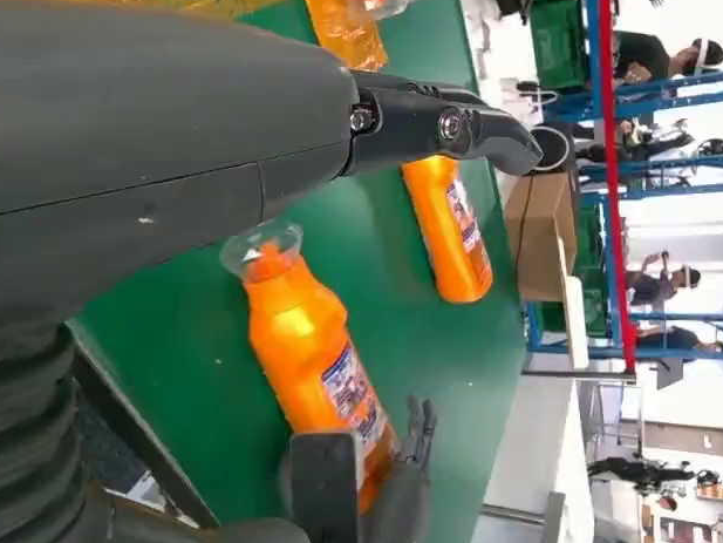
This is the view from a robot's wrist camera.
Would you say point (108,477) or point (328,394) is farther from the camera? point (108,477)
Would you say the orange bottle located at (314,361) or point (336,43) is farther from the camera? point (336,43)
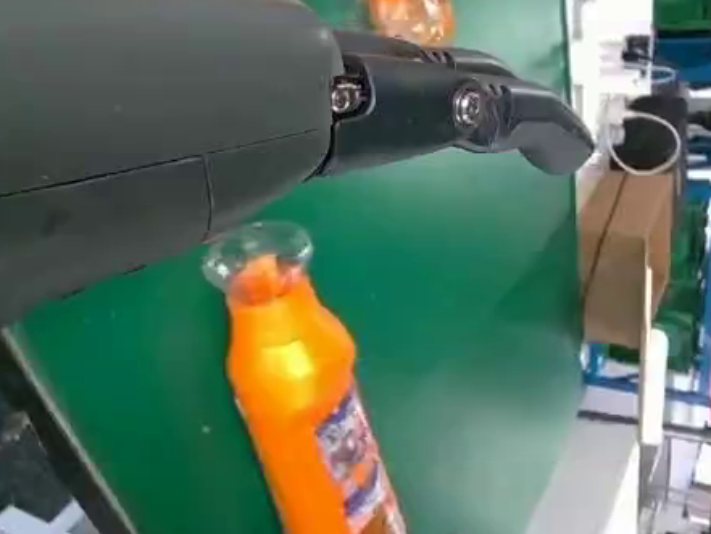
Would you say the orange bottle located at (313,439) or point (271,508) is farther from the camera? point (271,508)
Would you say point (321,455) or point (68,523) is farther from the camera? point (68,523)
